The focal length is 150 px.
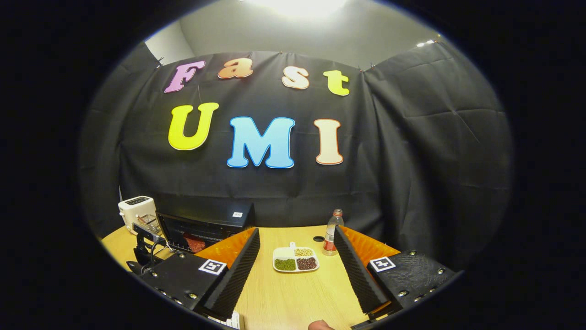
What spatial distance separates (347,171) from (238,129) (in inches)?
25.96

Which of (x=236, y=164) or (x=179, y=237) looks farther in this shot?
(x=236, y=164)

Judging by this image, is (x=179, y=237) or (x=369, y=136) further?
(x=369, y=136)

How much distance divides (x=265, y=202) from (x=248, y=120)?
490 millimetres

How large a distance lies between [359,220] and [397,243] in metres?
0.312

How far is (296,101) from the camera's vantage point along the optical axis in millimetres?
806

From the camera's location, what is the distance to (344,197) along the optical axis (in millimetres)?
808

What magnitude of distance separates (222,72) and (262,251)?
1158 mm

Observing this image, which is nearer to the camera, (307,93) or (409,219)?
(409,219)

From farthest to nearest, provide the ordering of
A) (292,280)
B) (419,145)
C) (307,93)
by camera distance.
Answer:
(307,93)
(419,145)
(292,280)

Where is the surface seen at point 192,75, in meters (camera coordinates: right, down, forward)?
(-0.707, -0.727, 0.626)

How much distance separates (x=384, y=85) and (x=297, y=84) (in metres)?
0.686

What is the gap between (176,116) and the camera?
0.602 m

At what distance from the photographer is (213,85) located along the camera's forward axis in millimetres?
683

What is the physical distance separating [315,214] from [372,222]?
1.293 feet

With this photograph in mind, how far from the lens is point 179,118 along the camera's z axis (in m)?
0.608

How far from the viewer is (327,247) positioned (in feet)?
1.400

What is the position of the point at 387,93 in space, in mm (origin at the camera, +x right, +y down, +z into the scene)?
(684, -622, 794)

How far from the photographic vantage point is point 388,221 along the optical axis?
0.718 meters

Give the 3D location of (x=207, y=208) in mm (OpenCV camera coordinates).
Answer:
(-290, 153, 415)

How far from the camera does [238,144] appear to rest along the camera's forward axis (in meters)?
0.697

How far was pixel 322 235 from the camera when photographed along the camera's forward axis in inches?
22.74

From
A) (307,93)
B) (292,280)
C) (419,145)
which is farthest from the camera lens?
(307,93)
